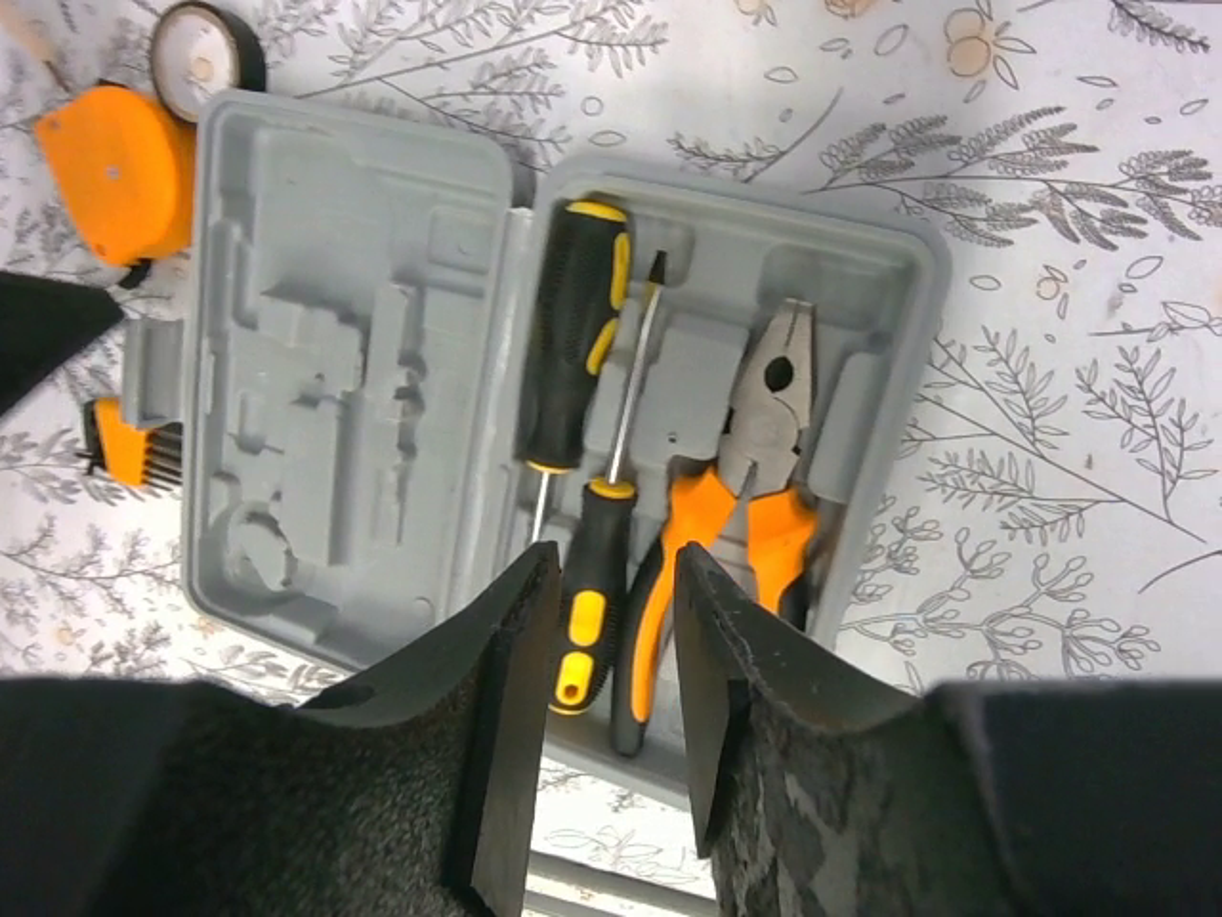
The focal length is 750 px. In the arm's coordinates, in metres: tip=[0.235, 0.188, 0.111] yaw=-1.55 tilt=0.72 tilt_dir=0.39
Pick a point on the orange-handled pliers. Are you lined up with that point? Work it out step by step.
Orange-handled pliers: at (755, 480)
Going straight down, the gripper lands at: (703, 471)
Error right in the picture: about 0.015 m
Error up in the picture: about -0.002 m
Picture right, in the arm's axes = (cos(yaw), sin(yaw)) = (cos(-1.55), sin(-1.55)) = (0.021, -1.000)
Picture up, in the arm's axes = (-sin(yaw), cos(yaw)) = (1.000, 0.021)
Move = error right * picture right + error up * picture up = 0.015 * (0.021, -1.000) + (-0.002) * (1.000, 0.021) = (-0.002, -0.015) m
Target = tip + move = (0.235, 0.188) + (-0.002, -0.015) = (0.233, 0.173) m
Length of the move = sqrt((-0.002)^2 + (-0.015)^2) = 0.015 m
Lined up (within 0.02 m)? 0.015 < 0.02, so yes
